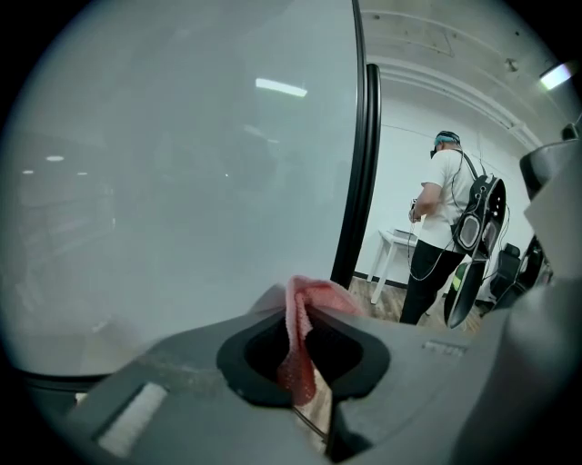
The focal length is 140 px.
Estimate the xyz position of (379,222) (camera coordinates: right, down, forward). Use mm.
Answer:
(1095, -144, 1573)

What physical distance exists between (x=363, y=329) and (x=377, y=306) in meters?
1.62

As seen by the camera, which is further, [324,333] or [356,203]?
[356,203]

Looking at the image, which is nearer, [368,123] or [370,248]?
[368,123]

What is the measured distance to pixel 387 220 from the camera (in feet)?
5.06

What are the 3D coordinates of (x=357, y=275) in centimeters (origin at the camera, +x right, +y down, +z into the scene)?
(86.4, 55.7, 170.1)

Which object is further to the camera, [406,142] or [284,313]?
[406,142]

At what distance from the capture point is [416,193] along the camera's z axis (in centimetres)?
136.9

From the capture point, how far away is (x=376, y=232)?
5.211 feet

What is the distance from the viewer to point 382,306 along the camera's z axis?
122.7 centimetres

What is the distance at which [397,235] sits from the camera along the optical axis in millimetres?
1184

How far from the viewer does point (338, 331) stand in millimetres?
65

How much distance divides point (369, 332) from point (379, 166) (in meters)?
1.98

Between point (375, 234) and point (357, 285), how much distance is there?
0.68m

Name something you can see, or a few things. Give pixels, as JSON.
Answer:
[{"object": "person", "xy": [446, 210]}]

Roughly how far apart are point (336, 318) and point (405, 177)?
6.761ft

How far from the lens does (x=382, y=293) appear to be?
1.41m

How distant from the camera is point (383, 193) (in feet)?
4.96
